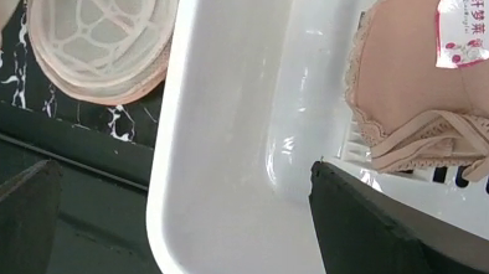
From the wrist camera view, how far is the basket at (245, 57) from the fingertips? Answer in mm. 165 millimetres.
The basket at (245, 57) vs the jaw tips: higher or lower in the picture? Higher.
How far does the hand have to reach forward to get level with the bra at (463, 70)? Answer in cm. 12.2 centimetres.
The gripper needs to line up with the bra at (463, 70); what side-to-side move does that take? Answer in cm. Right by 16.7 centimetres.
